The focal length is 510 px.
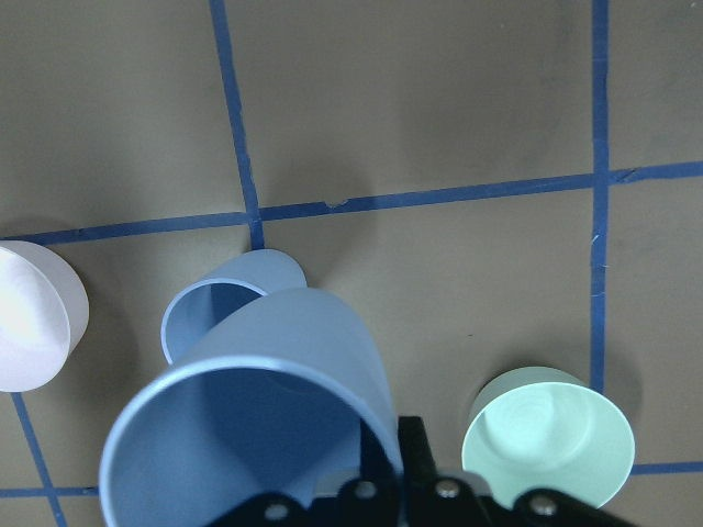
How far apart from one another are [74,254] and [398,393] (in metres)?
0.276

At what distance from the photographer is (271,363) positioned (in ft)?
0.421

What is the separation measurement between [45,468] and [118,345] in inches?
6.18

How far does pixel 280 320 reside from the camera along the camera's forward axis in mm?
159

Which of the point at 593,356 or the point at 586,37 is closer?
the point at 586,37

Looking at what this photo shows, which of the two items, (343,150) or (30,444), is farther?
(30,444)

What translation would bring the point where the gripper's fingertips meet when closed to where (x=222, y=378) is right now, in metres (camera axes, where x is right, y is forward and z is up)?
(-0.063, 0.039, 0.013)

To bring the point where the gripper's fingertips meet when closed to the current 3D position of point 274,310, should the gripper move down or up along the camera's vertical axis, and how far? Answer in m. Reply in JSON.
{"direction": "up", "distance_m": 0.042}

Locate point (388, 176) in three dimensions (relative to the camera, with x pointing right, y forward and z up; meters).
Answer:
(0.024, 0.357, 0.061)

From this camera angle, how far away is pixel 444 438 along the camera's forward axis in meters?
0.417

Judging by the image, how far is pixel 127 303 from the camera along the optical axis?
404mm

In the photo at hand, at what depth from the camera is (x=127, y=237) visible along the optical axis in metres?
0.388

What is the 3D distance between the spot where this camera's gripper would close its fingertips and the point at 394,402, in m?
0.257

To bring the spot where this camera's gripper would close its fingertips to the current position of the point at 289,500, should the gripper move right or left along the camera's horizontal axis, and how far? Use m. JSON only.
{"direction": "left", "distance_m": 0.026}

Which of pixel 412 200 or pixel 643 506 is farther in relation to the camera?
pixel 643 506

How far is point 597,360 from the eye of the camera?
385 mm

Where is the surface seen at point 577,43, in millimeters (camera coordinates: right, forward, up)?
(141, 322, 139)

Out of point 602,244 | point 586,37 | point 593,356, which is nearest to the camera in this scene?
point 586,37

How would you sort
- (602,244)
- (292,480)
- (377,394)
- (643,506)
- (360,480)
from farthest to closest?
(643,506) → (602,244) → (292,480) → (377,394) → (360,480)

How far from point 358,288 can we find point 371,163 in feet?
0.307

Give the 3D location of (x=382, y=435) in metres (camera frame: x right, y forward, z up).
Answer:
(0.007, 0.132, -0.044)

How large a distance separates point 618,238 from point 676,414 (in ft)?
0.501

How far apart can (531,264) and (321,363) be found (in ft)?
0.889

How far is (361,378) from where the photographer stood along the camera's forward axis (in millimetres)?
145

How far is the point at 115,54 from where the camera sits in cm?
34.9

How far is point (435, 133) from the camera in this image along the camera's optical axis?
34.6cm

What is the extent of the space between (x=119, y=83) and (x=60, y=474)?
1.155 ft
